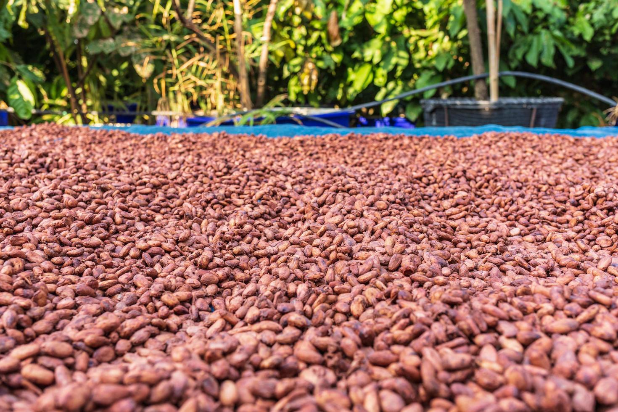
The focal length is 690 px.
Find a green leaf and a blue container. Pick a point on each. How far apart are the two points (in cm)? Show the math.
Green leaf: at (20, 98), depth ~ 253.9 cm
Blue container: at (286, 120), depth ~ 246.2 cm
Gap across the image ~ 98.4 cm
Depth gap = 253.9 - 246.2 = 7.7 cm
Distance = sqrt(gap across the image**2 + depth gap**2) = sqrt(98.4**2 + 7.7**2) = 98.7 cm
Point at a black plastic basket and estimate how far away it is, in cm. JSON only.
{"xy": [492, 112], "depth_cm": 229.8}
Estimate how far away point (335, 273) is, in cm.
128.6
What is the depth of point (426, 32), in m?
2.666
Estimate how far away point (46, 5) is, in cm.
256.0
